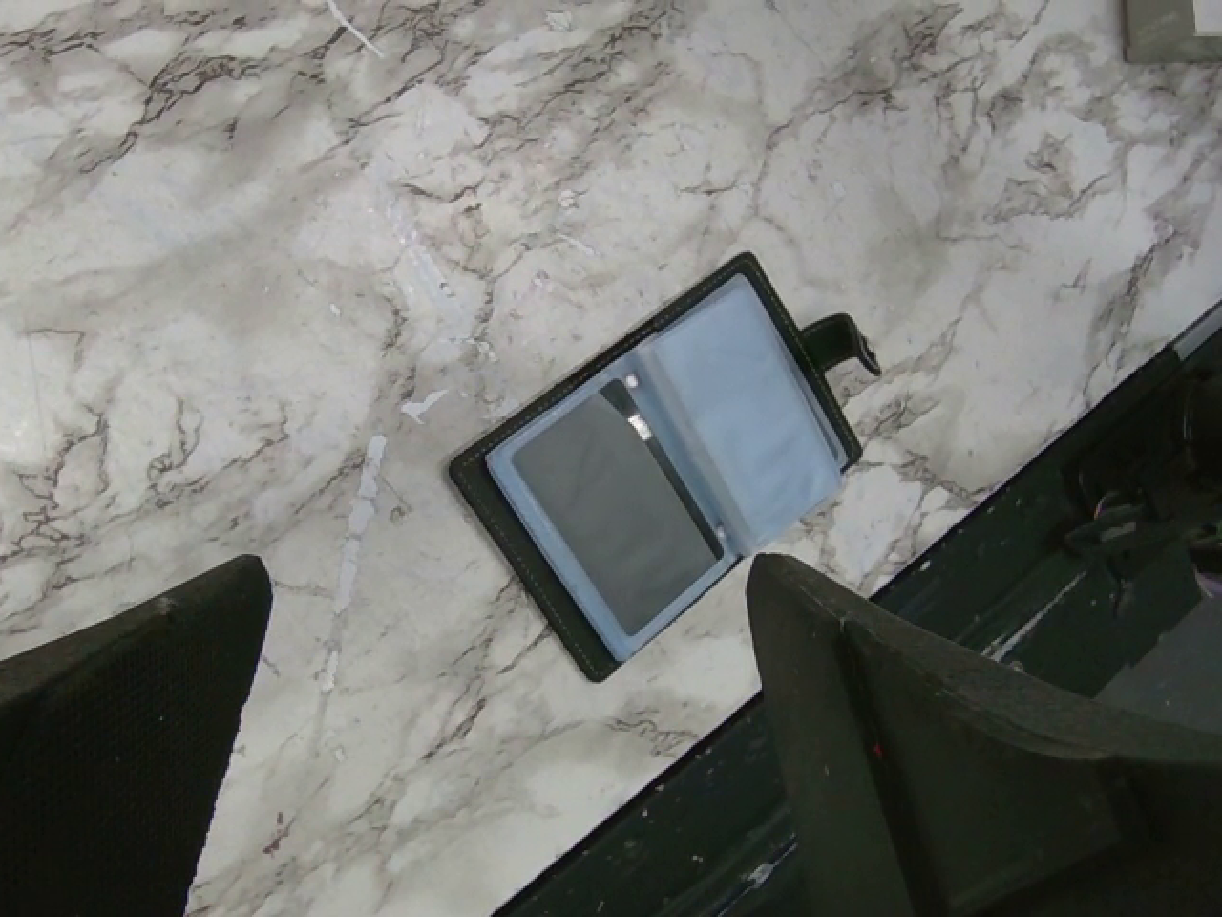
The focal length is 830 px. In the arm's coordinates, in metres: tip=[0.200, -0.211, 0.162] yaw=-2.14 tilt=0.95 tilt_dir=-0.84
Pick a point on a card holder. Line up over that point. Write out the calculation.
Card holder: at (684, 447)
Going straight down, the gripper lands at: (370, 531)
Error right in the image ≈ 0.120 m
Error up in the image ≈ 0.030 m
Image right, in the arm's axes = (cos(yaw), sin(yaw)) = (cos(-2.14), sin(-2.14)) = (-0.539, -0.842)
Image up, in the arm's axes = (-sin(yaw), cos(yaw)) = (0.842, -0.539)
Move = error right · image right + error up · image up = 0.120 · (-0.539, -0.842) + 0.030 · (0.842, -0.539) = (-0.039, -0.117) m
Target = tip + move = (0.200, -0.211) + (-0.039, -0.117) = (0.161, -0.328) m
Distance to move = √((-0.039)² + (-0.117)²) = 0.123 m
Lined up before moving (within 0.02 m)? 0.123 ≥ 0.02, so no
